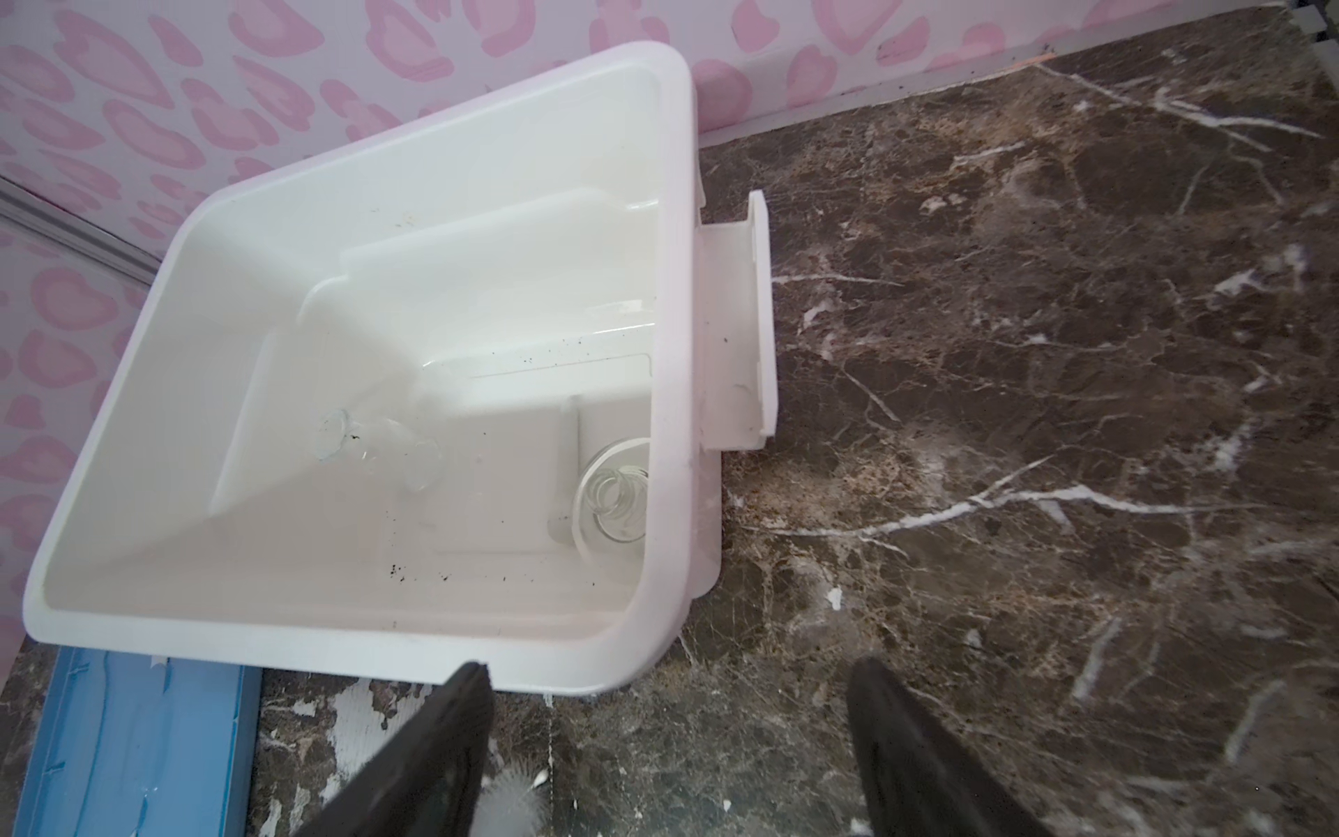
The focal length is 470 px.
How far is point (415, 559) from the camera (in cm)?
36.2
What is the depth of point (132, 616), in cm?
19.1
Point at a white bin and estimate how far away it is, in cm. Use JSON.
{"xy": [457, 303], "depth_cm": 34.4}
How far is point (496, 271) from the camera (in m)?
0.313
